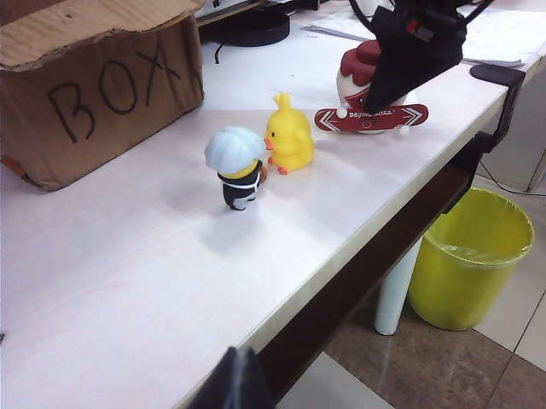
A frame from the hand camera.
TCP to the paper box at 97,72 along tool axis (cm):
24.9
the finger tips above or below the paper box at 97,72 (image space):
below
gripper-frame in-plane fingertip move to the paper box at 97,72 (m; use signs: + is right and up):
(-0.135, 0.023)
